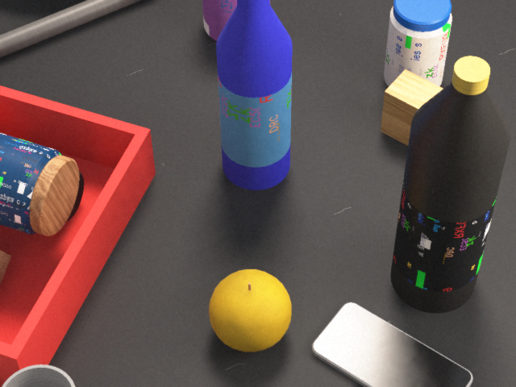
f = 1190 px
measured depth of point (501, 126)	40.9 inches
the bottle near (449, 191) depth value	41.7 inches
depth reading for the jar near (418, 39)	51.9 inches
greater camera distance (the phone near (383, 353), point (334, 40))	Point (334, 40)
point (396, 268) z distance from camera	47.5 inches
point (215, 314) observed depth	45.4 inches
